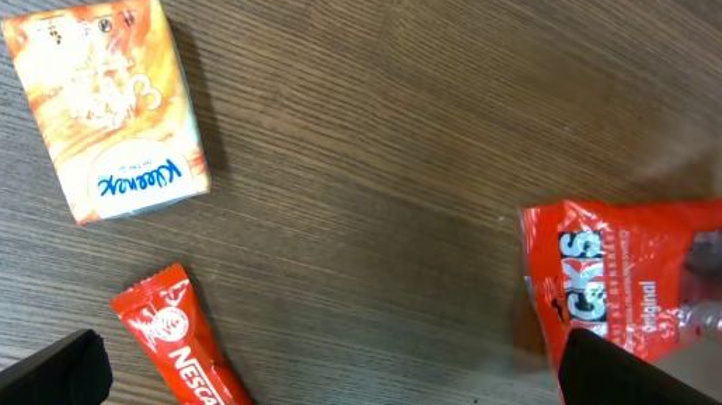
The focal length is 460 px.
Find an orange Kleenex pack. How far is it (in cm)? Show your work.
Position in the image: (103, 105)
Edge pixels: (79, 5), (140, 211)
Size in the image = √((140 − 79)² + (211 − 5)²) = 215 px
Physical size ≈ 7.4 cm
Distance = focal length × physical size / size in the image = 460 × 7.4 / 215 = 15.8 cm
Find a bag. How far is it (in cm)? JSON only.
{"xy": [649, 283], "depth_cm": 22.3}
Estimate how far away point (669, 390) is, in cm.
6.7
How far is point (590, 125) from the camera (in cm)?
24.8
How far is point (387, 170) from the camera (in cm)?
22.2
